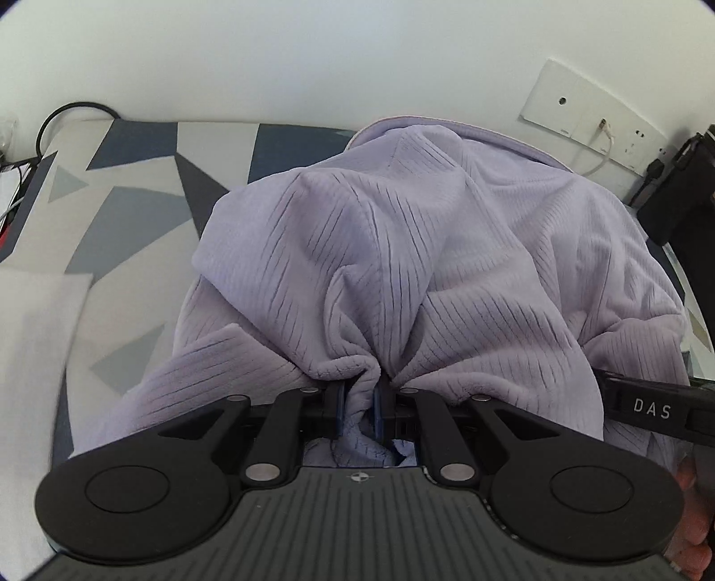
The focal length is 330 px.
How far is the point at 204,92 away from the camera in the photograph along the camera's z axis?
0.914ft

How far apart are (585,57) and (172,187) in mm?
466

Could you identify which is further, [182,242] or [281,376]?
[182,242]

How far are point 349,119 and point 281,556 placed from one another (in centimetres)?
37.3

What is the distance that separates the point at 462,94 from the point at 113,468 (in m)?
0.40

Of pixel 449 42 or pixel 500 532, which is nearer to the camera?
pixel 500 532

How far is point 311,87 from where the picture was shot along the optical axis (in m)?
0.29

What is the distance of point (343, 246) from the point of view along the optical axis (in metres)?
0.12

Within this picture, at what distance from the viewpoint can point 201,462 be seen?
5.8cm

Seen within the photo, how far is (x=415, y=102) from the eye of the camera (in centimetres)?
31.4

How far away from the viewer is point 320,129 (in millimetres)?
325

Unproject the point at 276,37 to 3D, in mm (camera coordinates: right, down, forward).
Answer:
(-78, -248, 242)

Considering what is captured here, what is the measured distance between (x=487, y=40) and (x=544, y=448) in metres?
0.36

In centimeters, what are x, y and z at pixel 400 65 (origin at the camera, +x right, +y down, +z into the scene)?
(4.3, -23.4, 27.8)

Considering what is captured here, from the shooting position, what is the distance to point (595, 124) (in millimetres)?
316

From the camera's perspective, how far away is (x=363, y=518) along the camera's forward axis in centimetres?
4.8

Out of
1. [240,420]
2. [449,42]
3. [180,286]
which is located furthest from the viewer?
[449,42]

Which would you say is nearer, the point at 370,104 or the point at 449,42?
the point at 449,42

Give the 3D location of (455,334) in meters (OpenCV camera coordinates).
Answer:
(0.034, 0.014, 0.112)

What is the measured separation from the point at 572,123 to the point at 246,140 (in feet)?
1.30

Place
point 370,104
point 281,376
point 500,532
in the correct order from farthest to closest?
point 370,104
point 281,376
point 500,532

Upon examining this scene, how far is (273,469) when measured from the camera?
6.0 centimetres

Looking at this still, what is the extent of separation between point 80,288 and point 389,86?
34.3cm
